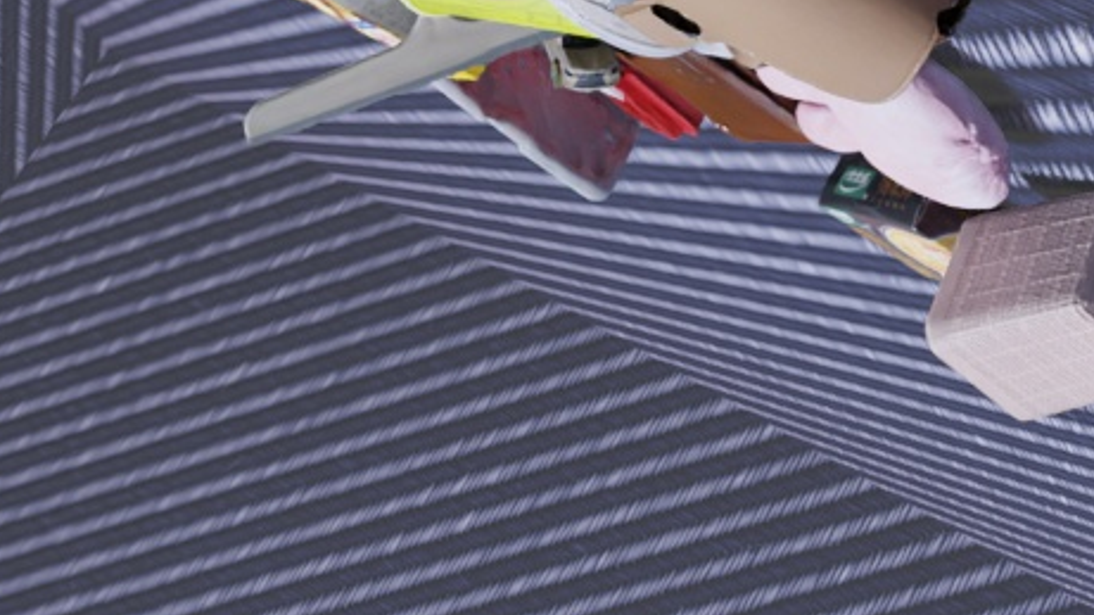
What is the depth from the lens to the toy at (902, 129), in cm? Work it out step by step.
Edge pixels: (757, 69), (1009, 195)
Actual size across the view ≈ 14.7 cm
Size in pixels = √((1009 - 757)² + (195 - 69)²) = 282 px
Focal length ≈ 2180 px
Depth = focal length · actual size / size in pixels = 2180 · 14.7 / 282 = 113.6 cm
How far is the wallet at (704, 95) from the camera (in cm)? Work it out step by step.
Edge pixels: (623, 55), (806, 142)
Actual size across the view ≈ 12.5 cm
Size in pixels = √((806 - 623)² + (142 - 55)²) = 203 px
Depth = focal length · actual size / size in pixels = 2180 · 12.5 / 203 = 134.2 cm
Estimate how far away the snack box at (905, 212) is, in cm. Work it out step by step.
Edge pixels: (824, 184), (954, 248)
Actual size across the view ≈ 8.8 cm
Size in pixels = √((954 - 824)² + (248 - 184)²) = 145 px
Depth = focal length · actual size / size in pixels = 2180 · 8.8 / 145 = 132.3 cm
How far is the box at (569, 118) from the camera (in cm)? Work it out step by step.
Edge pixels: (438, 85), (700, 126)
Actual size across the view ≈ 17.7 cm
Size in pixels = √((700 - 438)² + (126 - 85)²) = 265 px
Depth = focal length · actual size / size in pixels = 2180 · 17.7 / 265 = 145.6 cm
